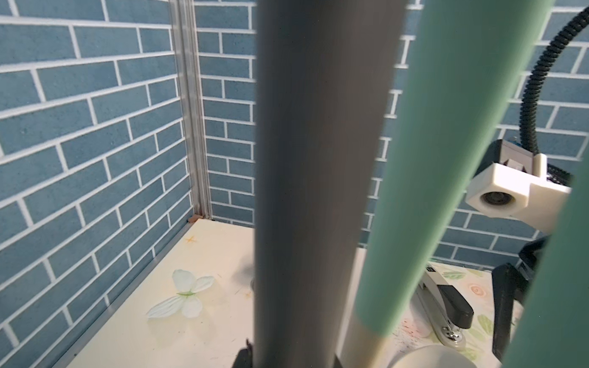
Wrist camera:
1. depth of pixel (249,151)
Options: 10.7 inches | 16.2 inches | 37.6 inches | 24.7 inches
24.7 inches
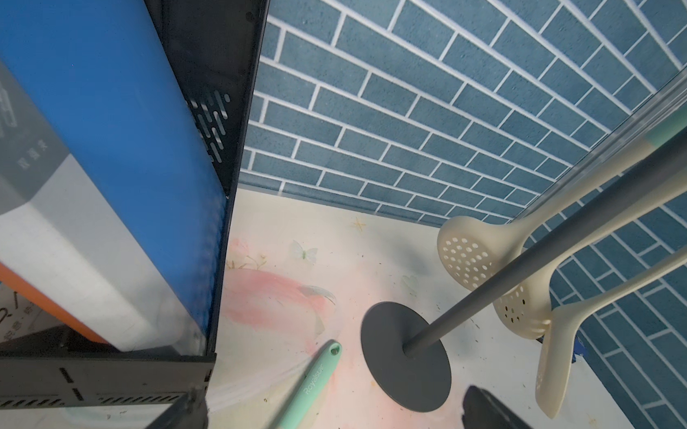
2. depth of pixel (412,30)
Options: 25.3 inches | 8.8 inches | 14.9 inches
14.9 inches
